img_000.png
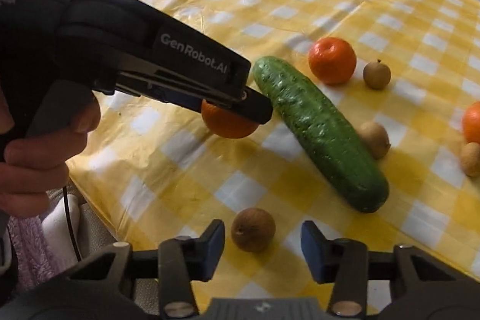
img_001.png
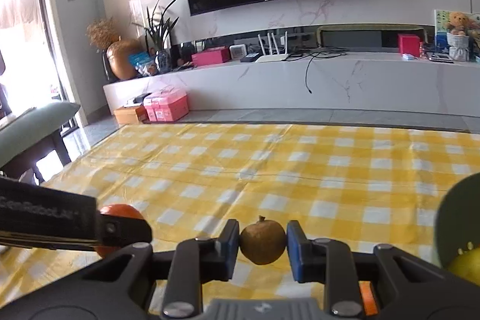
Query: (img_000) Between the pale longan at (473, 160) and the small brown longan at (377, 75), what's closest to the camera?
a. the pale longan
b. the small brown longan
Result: a
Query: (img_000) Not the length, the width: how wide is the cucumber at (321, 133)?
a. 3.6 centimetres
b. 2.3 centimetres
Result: a
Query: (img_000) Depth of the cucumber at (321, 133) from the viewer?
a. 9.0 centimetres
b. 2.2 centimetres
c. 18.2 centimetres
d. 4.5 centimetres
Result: c
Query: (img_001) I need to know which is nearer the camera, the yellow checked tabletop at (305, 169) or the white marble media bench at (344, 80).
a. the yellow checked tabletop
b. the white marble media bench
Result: a
